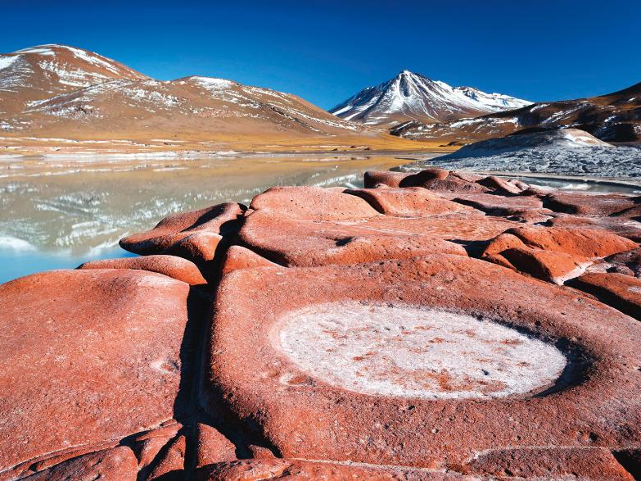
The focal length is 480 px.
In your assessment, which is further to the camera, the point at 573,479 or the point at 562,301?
the point at 562,301

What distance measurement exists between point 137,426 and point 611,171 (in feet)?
84.4

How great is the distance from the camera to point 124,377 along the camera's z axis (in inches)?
136

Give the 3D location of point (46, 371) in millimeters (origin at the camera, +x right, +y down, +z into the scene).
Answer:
(-1972, 942, 3403)

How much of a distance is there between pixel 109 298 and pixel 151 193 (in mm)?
14017

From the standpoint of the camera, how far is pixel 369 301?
5020mm

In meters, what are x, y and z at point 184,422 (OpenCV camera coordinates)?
(-0.86, 1.15, 3.01)

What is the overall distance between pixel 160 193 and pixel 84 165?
19.5 meters

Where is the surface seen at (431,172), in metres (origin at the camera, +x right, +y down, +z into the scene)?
(3.74, -2.30, 16.11)

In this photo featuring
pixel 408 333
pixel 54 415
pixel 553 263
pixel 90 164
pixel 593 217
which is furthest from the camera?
pixel 90 164

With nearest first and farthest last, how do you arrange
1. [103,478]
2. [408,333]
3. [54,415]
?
[103,478], [54,415], [408,333]

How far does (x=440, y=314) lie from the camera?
4.82 meters

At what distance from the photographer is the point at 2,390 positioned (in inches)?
125

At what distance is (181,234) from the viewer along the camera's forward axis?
750 centimetres

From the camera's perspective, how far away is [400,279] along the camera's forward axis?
5.43m

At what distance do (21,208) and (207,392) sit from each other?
1356 cm

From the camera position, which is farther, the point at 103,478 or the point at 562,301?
the point at 562,301

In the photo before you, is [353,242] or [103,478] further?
[353,242]

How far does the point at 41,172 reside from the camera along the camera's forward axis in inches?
1062

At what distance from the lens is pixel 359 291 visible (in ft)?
17.1

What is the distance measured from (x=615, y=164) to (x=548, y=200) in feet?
52.5

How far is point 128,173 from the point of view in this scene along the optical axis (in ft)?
89.0

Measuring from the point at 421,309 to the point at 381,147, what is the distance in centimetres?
7638
